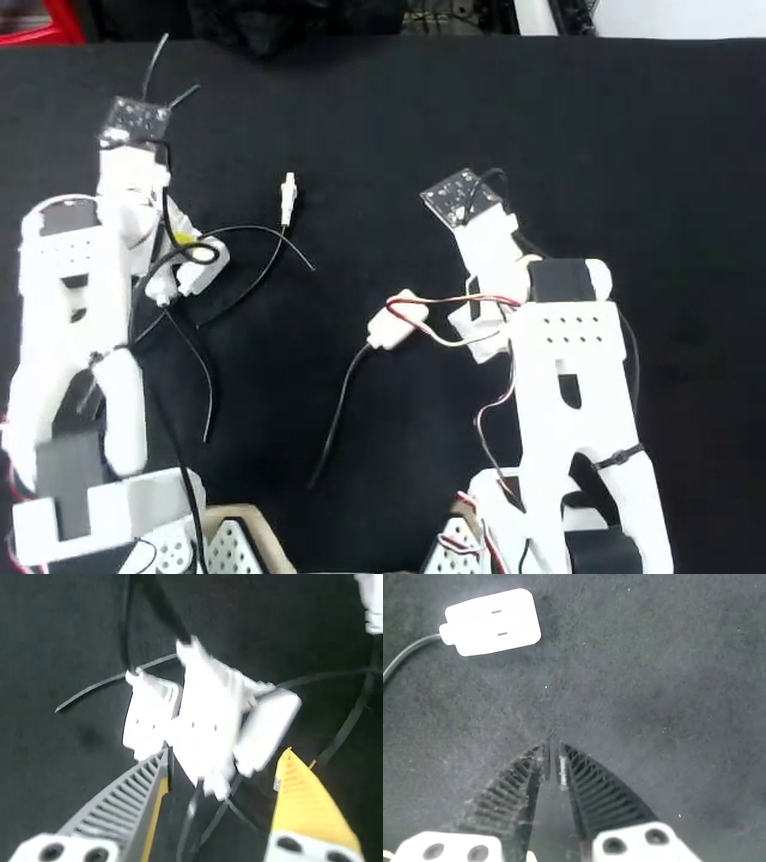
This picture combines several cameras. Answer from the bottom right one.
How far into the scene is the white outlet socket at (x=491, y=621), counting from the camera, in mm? 155 mm
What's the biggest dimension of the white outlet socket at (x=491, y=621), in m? 0.058 m
